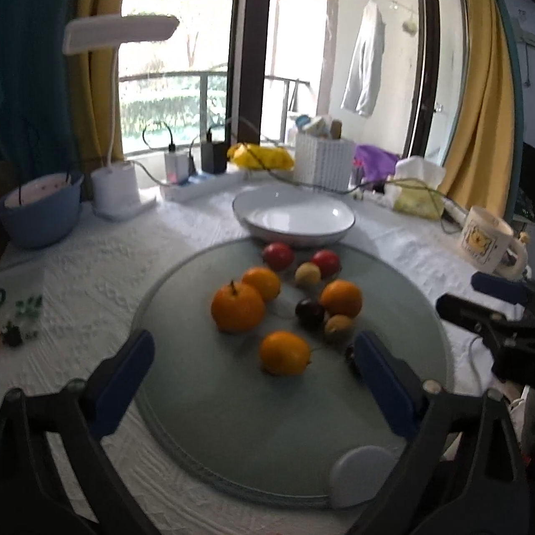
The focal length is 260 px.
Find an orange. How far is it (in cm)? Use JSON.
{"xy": [284, 353], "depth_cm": 16.7}
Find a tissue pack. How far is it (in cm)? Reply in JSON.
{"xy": [418, 194], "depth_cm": 42.6}
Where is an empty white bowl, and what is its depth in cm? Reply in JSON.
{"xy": [295, 221], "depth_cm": 37.4}
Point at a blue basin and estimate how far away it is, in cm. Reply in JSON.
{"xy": [40, 215], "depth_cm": 24.9}
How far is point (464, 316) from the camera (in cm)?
11.4
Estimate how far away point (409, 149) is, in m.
0.89
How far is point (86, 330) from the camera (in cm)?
19.8
